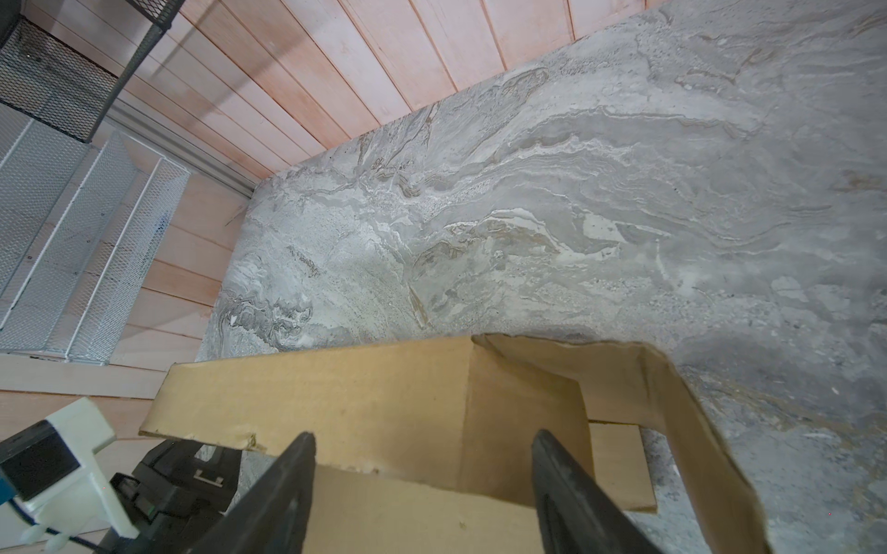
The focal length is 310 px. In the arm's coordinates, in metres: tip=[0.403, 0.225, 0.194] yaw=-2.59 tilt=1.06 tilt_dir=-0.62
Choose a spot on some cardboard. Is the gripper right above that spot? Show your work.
Cardboard: pixel (432, 412)
Where the gripper would land: (434, 447)
Error right in the picture ≈ -0.001 m
Error up in the picture ≈ 0.010 m
Picture right, in the arm's axes = (cos(yaw), sin(yaw)) = (cos(-2.59), sin(-2.59)) = (-0.852, -0.524)
Picture up, in the arm's axes = (-sin(yaw), cos(yaw)) = (0.524, -0.852)
Move = error right × picture right + error up × picture up = -0.001 × (-0.852, -0.524) + 0.010 × (0.524, -0.852) = (0.006, -0.008) m
New position = tip + move = (0.403, 0.225) + (0.006, -0.008) = (0.409, 0.217) m
Length of the move = √(0.006² + (-0.008)²) = 0.010 m
Lined up (within 0.02 m)? 0.010 < 0.02, so yes
